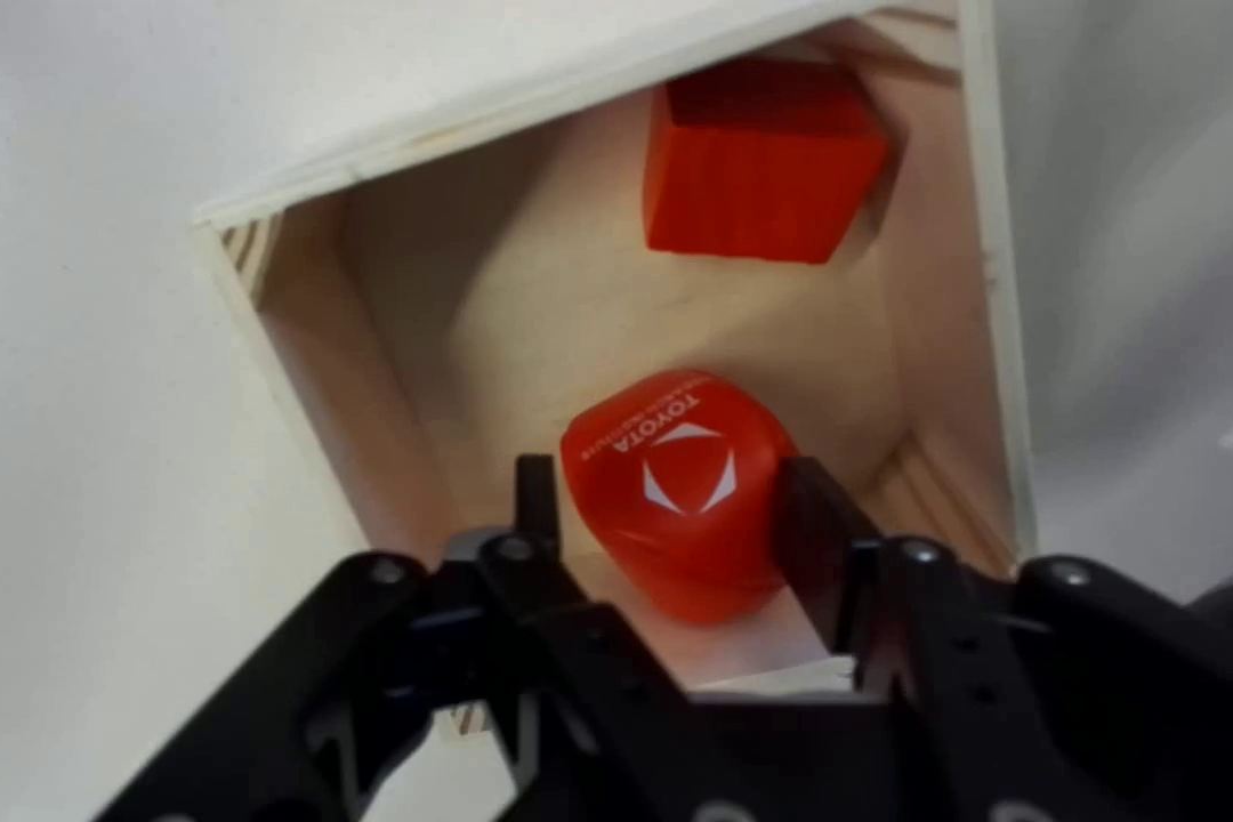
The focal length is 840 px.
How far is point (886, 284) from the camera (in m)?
0.200
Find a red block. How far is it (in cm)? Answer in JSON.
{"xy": [763, 182], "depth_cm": 16.0}
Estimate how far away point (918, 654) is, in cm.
9.4
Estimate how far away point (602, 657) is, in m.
0.094
